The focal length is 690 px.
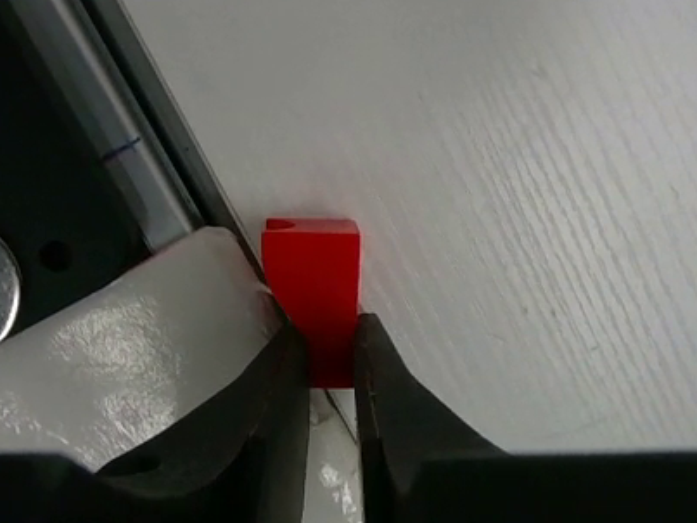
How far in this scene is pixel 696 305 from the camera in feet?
0.52

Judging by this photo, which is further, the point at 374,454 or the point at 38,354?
the point at 38,354

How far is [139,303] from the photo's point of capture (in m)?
0.14

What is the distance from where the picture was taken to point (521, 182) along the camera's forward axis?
5.84 inches

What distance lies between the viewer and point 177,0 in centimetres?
13.4

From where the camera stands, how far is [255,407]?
94 millimetres

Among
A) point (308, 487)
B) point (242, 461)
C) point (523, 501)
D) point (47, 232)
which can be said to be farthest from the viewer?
point (308, 487)

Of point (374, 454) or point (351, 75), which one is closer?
point (374, 454)

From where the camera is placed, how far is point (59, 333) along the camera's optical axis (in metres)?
0.14

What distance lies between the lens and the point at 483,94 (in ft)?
0.47

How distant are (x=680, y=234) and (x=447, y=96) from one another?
6.3 cm

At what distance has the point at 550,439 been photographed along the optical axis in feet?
0.53

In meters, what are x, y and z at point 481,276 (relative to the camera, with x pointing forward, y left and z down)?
(0.152, -0.030, 0.003)

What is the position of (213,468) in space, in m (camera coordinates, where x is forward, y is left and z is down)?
(0.072, 0.014, 0.021)

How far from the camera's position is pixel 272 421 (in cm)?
9.0

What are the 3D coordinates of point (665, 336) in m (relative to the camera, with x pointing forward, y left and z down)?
(0.159, -0.074, 0.018)

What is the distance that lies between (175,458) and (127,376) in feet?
0.25

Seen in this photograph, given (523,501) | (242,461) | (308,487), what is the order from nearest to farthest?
1. (523,501)
2. (242,461)
3. (308,487)

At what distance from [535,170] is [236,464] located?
0.330 ft

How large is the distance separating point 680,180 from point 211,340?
11.0 cm

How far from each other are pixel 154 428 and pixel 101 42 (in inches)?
3.21

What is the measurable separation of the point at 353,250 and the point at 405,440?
58 mm

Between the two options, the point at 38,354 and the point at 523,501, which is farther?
the point at 38,354
